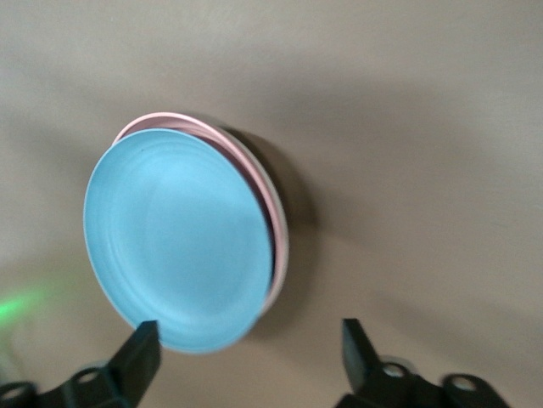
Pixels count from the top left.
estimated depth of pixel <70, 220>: 41.2cm
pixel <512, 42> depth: 18.2cm
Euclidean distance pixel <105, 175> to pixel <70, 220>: 16.2cm
